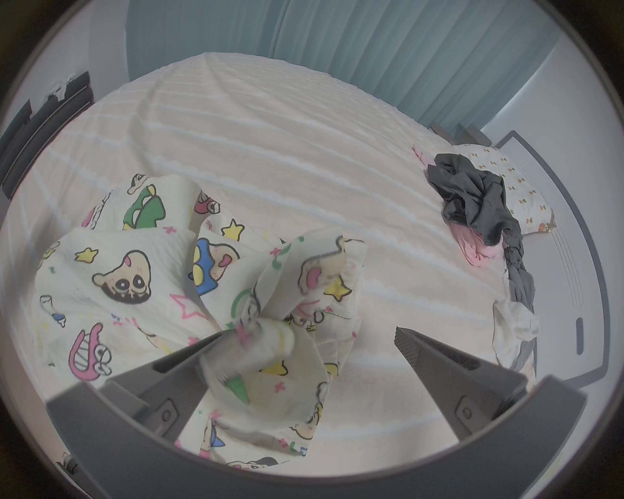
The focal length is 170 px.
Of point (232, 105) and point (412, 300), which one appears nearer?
point (412, 300)

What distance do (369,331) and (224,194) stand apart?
8.62 inches

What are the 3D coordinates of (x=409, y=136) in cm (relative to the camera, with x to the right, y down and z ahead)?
(36.7, -42.2, 50.0)

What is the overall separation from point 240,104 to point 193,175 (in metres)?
0.227

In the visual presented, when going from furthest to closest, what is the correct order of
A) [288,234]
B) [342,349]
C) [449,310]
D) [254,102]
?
[254,102]
[449,310]
[288,234]
[342,349]

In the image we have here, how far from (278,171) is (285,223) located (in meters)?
0.086

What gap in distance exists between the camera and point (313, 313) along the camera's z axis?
0.114 metres

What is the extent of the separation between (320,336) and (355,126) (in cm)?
46.7

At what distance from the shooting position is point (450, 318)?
20.4 centimetres

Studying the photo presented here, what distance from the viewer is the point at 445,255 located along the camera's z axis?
0.259 metres

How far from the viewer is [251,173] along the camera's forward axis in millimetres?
199

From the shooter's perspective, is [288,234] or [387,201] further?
[387,201]

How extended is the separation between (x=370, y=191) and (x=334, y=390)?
271 millimetres

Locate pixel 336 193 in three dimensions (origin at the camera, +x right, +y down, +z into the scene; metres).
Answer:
(0.035, -0.079, 0.229)

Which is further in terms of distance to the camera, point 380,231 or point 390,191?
point 390,191

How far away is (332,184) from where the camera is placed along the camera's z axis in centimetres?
23.4

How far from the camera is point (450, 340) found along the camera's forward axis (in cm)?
18.8

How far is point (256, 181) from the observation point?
19.6cm

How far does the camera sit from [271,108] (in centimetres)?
28.9

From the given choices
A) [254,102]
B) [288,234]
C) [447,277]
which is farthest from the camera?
[254,102]

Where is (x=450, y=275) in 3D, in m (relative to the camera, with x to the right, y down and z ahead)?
(0.245, 0.045, 0.242)

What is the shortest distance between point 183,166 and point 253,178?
0.325 ft

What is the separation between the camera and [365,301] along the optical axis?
172mm
